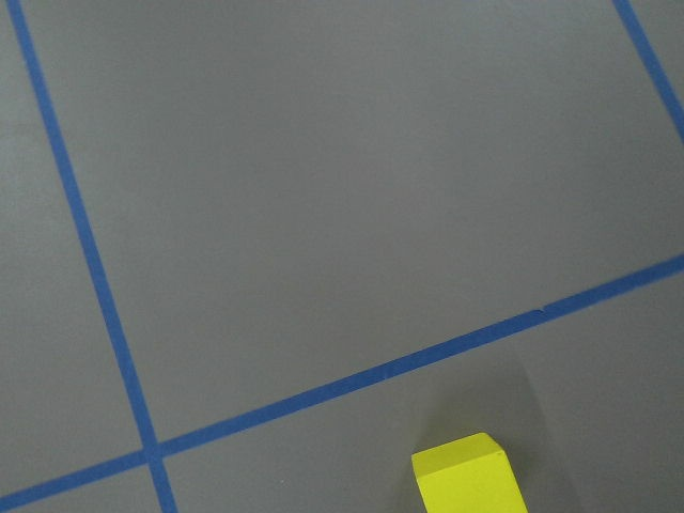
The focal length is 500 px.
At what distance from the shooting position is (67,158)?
36.2cm

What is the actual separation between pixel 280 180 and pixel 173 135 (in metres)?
0.086

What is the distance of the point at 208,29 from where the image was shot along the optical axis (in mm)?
364

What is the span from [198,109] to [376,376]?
22.8cm

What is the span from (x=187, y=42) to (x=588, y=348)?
35.3cm

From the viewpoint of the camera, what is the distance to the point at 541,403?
1.057ft

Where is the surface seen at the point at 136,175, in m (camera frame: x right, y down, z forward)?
(-0.148, -0.060, 0.358)

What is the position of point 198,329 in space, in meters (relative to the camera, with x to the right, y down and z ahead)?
(-0.099, 0.049, 0.343)

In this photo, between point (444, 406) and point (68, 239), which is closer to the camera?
point (444, 406)

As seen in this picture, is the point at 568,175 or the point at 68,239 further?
the point at 68,239

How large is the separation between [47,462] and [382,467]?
9.08 inches

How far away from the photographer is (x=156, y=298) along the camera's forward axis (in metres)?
0.348

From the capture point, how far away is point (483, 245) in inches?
13.17

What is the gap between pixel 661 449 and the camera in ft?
1.031

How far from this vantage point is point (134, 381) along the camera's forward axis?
34.3 cm

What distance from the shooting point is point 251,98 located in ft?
1.170

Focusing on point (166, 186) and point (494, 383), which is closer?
point (494, 383)

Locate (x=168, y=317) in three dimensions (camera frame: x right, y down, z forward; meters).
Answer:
(-0.121, 0.041, 0.346)

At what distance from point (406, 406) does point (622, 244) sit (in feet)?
0.587

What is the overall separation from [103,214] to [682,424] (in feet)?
1.361

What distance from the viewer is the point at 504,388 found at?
0.325 meters
